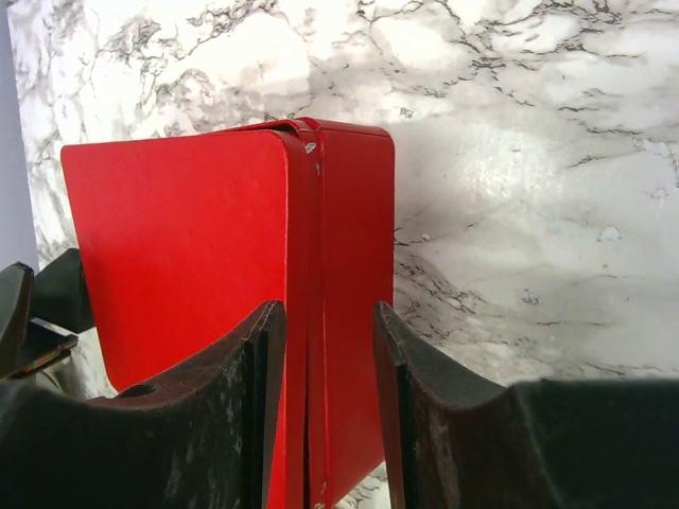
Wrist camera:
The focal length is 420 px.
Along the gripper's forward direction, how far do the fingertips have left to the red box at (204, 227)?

About 62 mm along the axis.

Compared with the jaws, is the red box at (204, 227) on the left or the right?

Left.

